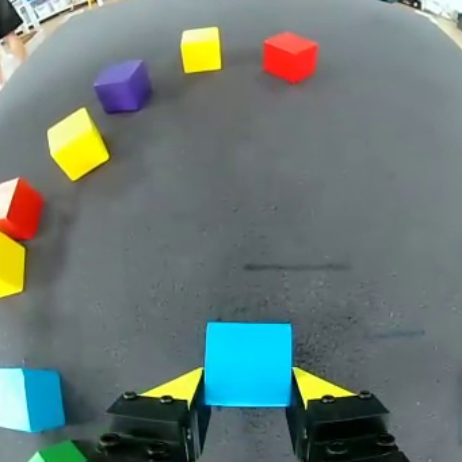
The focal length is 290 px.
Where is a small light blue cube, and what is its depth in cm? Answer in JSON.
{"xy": [247, 355], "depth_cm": 9.4}
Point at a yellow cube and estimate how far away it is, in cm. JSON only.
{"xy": [76, 142], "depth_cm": 13.5}
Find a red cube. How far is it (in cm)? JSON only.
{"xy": [290, 54], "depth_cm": 16.5}
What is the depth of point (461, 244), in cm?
14.7
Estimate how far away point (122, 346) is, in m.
0.125
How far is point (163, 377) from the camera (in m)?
0.121
